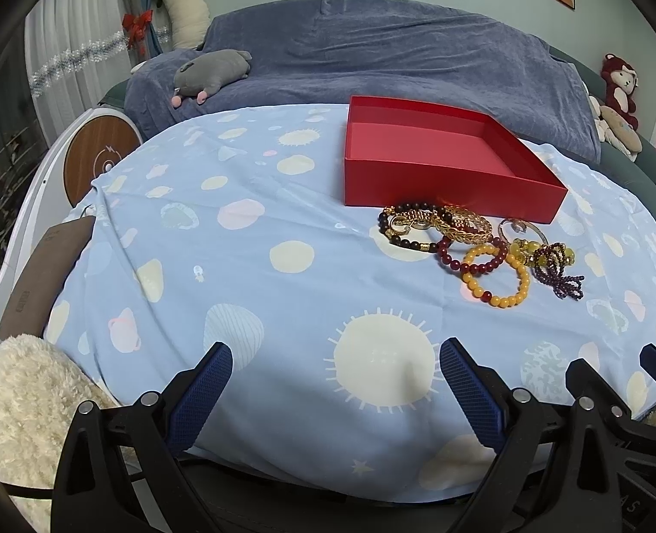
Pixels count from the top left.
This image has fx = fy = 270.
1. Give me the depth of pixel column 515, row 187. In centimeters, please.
19.7 cm.
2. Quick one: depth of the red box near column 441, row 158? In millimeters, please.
309 mm.
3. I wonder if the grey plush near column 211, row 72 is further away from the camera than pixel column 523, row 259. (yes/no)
Yes.
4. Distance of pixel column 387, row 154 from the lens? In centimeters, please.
31.0 cm.
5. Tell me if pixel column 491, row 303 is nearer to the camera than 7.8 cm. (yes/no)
No.
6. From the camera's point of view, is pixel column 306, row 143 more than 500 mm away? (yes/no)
No.
